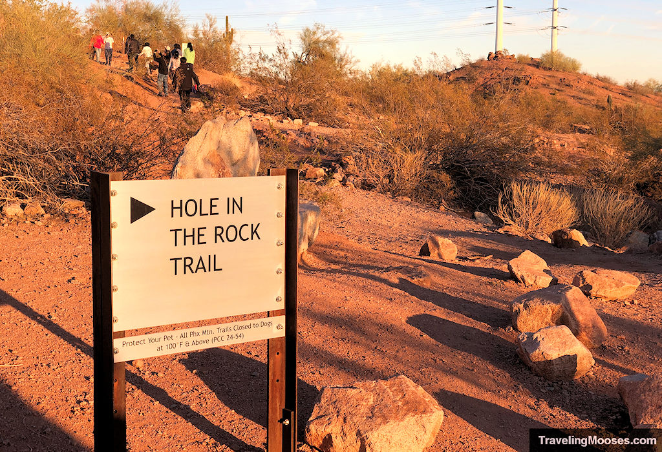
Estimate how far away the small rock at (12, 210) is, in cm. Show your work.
Endpoints: (2, 211), (22, 209)
Real size ≈ 28.7 cm
Apparent size = √((22 − 2)² + (211 − 209)²) = 20 px
Focal length ≈ 610 px
Distance = focal length × real size ÷ apparent size = 610 × 28.7 ÷ 20 = 875.4 cm
